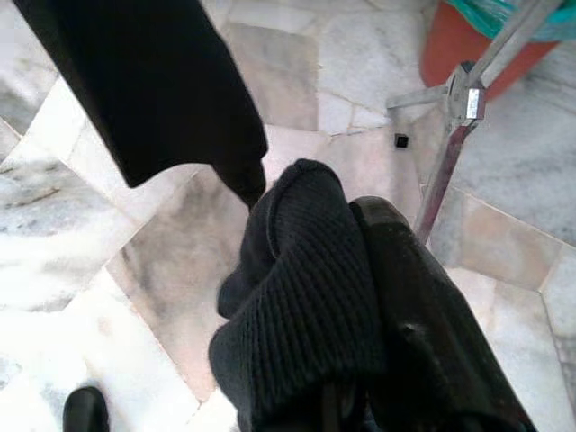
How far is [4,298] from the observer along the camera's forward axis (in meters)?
0.676

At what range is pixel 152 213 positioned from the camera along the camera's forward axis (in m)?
0.717

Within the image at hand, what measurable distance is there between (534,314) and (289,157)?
550 millimetres

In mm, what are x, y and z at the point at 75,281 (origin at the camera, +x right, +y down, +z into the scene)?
(-400, 132, 682)

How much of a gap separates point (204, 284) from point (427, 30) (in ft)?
2.468

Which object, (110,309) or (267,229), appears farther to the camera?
(110,309)

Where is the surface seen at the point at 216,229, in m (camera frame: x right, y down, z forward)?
(-0.138, 0.035, 0.705)

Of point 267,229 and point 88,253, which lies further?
point 88,253

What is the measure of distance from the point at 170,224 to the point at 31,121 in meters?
0.401

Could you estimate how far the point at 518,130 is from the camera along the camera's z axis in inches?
30.66

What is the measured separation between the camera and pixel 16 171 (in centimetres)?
75.0

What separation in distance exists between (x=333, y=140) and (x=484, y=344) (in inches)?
28.07

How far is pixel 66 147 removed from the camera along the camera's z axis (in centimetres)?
76.4

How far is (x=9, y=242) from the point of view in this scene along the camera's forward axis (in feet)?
2.319

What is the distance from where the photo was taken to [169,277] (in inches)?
26.79

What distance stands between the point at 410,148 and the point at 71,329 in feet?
2.421

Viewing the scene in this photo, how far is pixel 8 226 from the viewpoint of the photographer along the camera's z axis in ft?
2.350

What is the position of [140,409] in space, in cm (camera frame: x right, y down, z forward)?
(-25.1, 33.9, 61.7)

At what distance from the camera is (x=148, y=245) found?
699 mm

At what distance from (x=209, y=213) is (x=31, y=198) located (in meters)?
0.366
